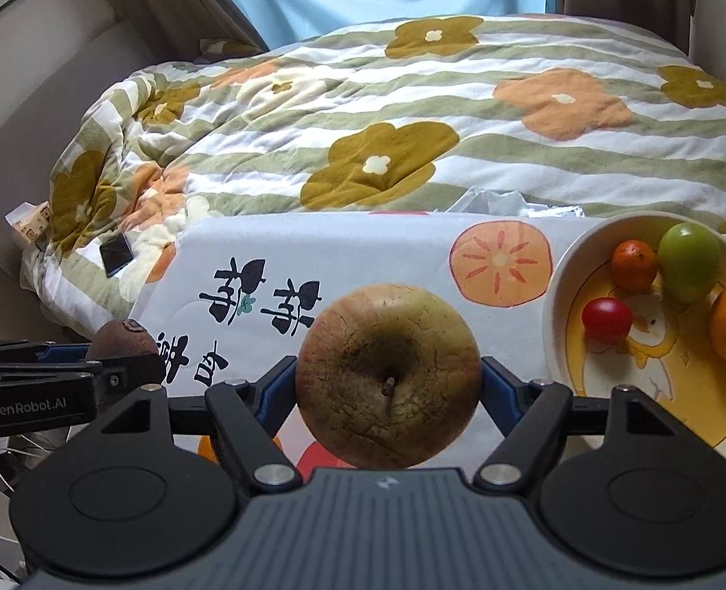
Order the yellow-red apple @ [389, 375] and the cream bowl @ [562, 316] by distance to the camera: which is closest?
yellow-red apple
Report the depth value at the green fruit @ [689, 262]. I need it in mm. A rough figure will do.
188
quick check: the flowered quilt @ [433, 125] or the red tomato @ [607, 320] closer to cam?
red tomato
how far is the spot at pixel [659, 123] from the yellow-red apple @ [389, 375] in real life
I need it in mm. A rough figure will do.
795
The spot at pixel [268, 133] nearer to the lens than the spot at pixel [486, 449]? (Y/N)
N
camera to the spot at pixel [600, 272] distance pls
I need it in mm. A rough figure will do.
243
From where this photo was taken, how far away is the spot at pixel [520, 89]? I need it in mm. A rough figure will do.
674
